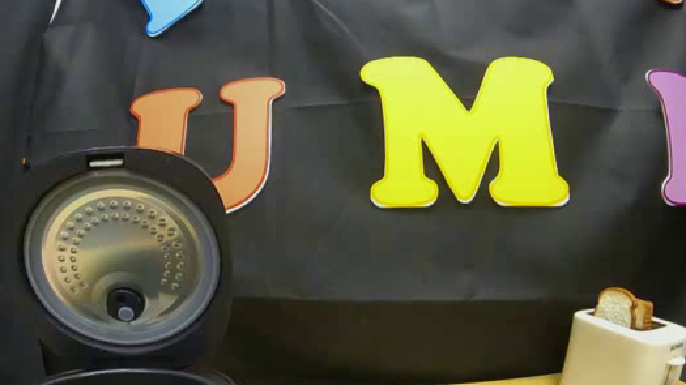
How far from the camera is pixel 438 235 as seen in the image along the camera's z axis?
2.148 ft

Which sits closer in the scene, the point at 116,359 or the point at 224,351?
the point at 116,359

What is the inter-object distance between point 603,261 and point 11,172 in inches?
46.16

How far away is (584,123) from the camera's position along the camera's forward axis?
0.614m

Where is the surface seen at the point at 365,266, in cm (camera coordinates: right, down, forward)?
(3.8, 13.6, 66.5)

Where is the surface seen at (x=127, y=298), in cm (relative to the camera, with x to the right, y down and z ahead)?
(-21.0, 11.4, 35.4)

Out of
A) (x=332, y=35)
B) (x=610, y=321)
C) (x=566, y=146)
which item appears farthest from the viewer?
(x=332, y=35)

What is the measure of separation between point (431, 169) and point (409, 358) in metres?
0.362

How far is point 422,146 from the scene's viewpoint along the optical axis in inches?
26.43

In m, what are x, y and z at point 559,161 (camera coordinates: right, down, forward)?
(0.358, -0.073, 0.619)

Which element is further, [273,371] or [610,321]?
[273,371]

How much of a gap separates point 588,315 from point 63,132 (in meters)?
1.076

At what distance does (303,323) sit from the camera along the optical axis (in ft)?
2.179

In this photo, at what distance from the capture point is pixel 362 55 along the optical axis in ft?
2.323

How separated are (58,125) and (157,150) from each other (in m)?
0.633

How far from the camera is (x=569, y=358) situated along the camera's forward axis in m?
0.558

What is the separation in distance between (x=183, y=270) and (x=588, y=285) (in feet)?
2.047

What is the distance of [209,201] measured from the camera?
0.357m

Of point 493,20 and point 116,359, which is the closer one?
point 116,359

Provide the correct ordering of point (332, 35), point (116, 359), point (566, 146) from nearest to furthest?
point (116, 359) → point (566, 146) → point (332, 35)

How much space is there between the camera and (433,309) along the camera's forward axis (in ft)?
2.112

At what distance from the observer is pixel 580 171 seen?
0.611m

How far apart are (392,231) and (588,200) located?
344 mm
